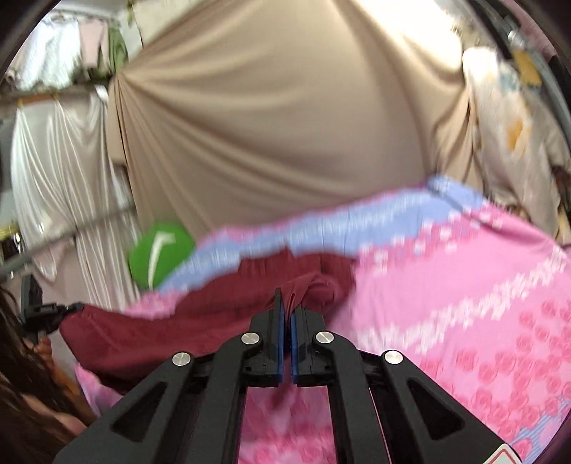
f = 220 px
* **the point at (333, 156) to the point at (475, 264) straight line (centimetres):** 53.1
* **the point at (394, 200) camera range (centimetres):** 70.0
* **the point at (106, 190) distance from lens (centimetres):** 87.2
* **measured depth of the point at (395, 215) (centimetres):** 65.4
